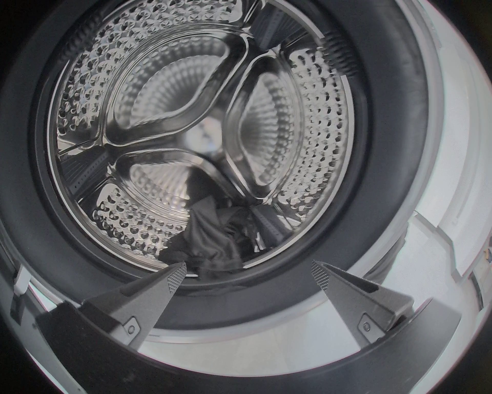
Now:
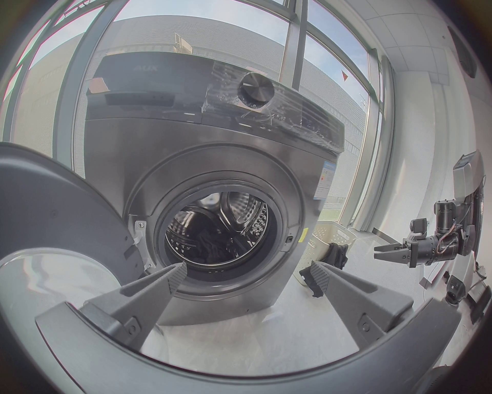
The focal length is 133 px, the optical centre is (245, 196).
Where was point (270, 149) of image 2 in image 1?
out of view
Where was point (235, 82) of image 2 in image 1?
out of view
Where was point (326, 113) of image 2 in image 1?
out of view
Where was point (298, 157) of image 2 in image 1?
out of view
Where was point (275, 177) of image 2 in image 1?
out of view
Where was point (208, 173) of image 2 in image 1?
out of view
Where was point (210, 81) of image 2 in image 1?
out of view
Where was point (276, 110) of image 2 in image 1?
out of view
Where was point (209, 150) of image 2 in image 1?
out of view
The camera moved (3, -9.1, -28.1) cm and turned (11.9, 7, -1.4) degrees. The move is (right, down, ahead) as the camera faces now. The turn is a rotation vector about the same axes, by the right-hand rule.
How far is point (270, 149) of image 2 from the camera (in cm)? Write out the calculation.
Match in image 1: out of view, so can't triangulate
Depth by eye ≈ 25.0 cm
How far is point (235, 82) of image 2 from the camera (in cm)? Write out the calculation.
Match in image 1: out of view, so can't triangulate
Depth by eye ≈ 17.8 cm
